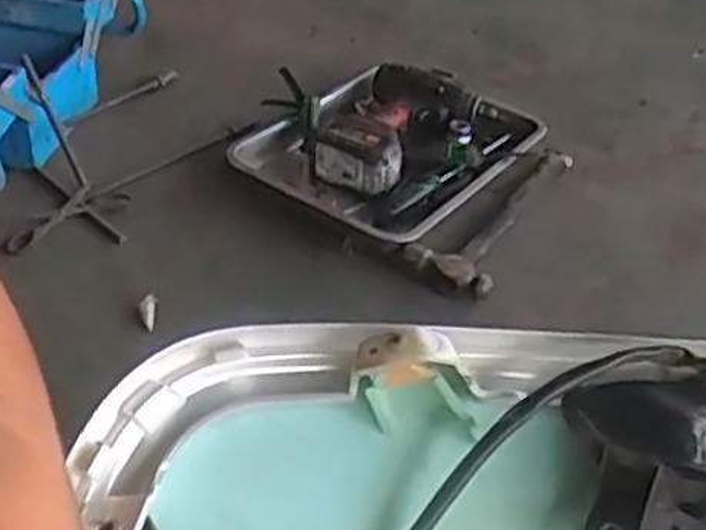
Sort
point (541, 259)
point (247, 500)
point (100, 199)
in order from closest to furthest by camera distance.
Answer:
point (247, 500), point (100, 199), point (541, 259)

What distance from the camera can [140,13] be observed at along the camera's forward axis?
4.283 ft

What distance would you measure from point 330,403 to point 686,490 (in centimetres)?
13.9

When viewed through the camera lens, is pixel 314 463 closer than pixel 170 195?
Yes

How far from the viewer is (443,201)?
117.8 centimetres

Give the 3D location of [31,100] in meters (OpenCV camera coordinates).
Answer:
(-0.375, -0.192, 1.110)

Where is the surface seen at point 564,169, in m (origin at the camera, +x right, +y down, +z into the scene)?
(0.281, -0.128, 1.289)

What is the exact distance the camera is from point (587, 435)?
1.242ft

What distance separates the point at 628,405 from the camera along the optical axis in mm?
379

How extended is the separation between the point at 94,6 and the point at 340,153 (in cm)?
37.6

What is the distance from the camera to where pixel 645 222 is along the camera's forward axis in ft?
4.027

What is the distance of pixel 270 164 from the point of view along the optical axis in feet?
3.994

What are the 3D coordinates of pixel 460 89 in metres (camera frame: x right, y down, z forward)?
(0.143, -0.234, 1.287)

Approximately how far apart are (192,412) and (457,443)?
0.107 m

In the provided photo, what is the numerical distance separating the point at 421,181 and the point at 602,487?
0.813 metres

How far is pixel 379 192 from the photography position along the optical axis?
3.890ft

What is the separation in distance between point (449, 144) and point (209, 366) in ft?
3.029

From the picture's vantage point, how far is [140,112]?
51.71 inches

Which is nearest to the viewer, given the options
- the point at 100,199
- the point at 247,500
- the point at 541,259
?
the point at 247,500

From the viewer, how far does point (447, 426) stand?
386mm

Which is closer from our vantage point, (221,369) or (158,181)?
(221,369)

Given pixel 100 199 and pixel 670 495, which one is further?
pixel 100 199

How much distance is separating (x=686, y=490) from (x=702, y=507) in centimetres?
1.2
